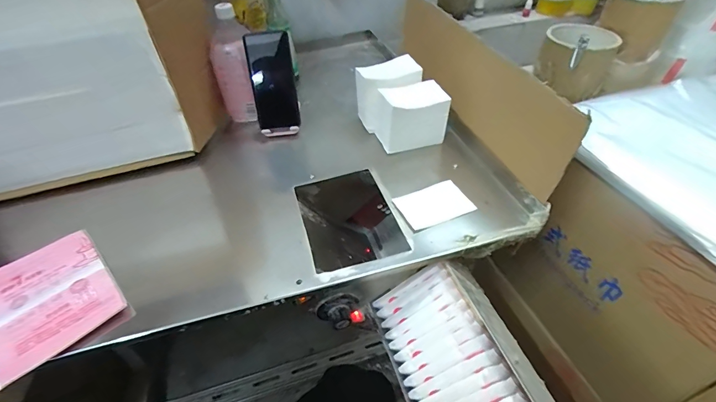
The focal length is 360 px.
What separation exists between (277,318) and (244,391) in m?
0.21

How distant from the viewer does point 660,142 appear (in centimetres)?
50.8

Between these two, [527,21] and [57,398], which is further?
[527,21]

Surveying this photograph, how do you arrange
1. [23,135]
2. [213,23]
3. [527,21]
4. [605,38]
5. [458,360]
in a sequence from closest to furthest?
[458,360] → [23,135] → [605,38] → [213,23] → [527,21]

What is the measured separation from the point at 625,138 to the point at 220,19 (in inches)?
25.63

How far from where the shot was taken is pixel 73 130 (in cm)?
51.2

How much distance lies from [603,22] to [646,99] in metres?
0.14

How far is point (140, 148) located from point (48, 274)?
0.23 m

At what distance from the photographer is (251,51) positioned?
2.018ft

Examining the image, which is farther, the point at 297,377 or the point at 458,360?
the point at 297,377

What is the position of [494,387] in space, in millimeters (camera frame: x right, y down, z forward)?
(142, 196, 382)

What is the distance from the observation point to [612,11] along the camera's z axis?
1.819 feet

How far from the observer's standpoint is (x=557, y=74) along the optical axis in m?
0.55

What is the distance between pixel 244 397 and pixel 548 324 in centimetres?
76.1

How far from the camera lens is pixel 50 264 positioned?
43.4 cm

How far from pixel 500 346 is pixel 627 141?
1.133 feet

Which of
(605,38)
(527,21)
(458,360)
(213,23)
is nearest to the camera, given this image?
(458,360)

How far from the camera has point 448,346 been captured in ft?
1.41

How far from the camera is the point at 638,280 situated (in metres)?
0.49

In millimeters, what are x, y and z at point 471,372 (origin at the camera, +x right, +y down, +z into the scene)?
(125, 190, 403)

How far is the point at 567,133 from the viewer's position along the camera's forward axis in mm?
403

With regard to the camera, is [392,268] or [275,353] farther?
[275,353]

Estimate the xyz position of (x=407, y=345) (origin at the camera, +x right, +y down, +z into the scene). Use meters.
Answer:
(0.063, 0.185, 0.460)
